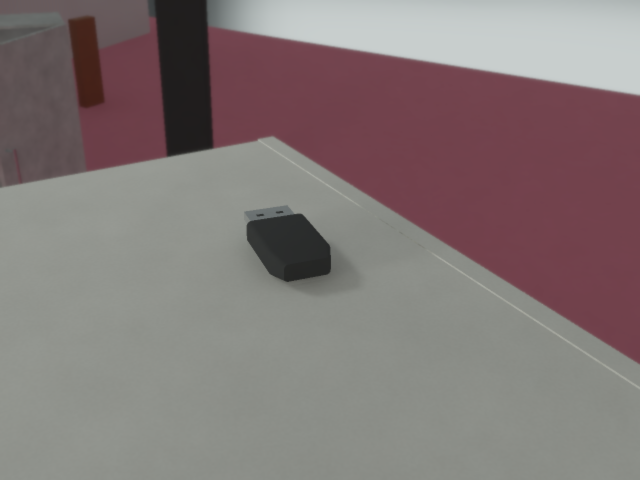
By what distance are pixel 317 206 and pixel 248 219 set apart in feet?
0.100

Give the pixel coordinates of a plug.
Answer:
[287,243]

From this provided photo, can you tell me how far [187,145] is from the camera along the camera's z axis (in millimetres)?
2346

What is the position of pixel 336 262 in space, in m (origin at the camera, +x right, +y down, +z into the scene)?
(0.005, 0.006, 0.202)

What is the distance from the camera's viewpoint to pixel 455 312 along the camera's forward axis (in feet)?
0.594

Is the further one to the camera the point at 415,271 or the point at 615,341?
the point at 615,341

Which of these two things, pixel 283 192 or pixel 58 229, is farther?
pixel 283 192

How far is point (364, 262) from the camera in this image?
20.3cm

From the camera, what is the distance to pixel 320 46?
5335 mm

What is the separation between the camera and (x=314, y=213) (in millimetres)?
230

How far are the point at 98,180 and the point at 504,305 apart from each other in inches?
5.73

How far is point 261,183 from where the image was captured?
250mm

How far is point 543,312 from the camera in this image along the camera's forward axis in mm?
181

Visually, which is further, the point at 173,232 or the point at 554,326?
the point at 173,232

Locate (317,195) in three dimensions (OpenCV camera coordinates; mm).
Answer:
(-1, -15, 242)

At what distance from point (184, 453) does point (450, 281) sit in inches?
3.53

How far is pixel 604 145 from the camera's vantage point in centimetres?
357.1

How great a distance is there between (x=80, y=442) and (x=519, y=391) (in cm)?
9.1
